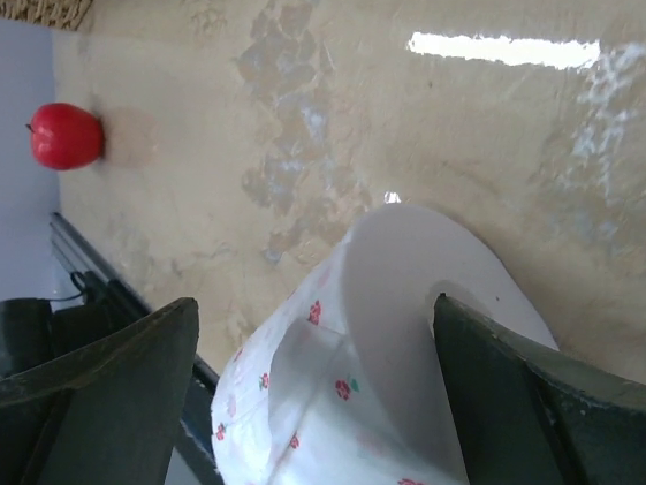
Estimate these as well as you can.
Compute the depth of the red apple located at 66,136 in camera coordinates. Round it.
20 inches

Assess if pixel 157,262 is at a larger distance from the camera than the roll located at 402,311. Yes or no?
Yes

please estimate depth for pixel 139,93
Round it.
18 inches

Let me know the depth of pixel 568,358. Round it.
4 inches

